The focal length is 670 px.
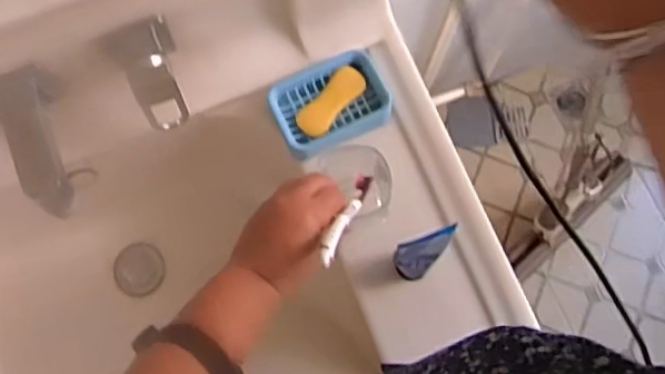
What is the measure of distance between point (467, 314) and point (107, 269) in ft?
1.50

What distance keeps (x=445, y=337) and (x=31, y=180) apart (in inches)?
16.55

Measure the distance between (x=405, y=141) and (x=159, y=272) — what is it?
36.6 cm

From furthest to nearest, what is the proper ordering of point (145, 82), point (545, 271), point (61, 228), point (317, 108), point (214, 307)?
point (545, 271) → point (61, 228) → point (317, 108) → point (145, 82) → point (214, 307)

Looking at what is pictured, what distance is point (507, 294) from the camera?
67.4cm

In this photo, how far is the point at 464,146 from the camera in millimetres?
1516

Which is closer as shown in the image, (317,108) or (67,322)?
(317,108)

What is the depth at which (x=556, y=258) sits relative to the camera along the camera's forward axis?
53.63 inches

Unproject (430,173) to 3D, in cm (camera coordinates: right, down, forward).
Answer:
(10.5, -1.5, 71.5)

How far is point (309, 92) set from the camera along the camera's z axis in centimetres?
72.5

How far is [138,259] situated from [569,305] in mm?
897

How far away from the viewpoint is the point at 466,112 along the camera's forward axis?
150.3cm

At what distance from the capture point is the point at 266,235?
0.57 metres

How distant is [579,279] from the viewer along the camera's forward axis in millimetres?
1334

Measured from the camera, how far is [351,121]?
2.362ft

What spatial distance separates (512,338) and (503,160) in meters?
1.14

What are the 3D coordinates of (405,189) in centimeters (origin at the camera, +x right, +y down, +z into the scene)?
(7.8, 0.3, 71.8)

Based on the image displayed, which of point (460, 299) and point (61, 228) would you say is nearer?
point (460, 299)

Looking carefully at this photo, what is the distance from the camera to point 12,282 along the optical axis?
32.00 inches

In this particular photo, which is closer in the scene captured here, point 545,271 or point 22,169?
point 22,169

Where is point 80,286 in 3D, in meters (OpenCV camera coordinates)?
(-0.316, 0.125, 0.843)

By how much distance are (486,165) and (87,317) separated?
3.106 feet

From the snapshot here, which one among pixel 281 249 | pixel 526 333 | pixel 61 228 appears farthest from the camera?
pixel 61 228
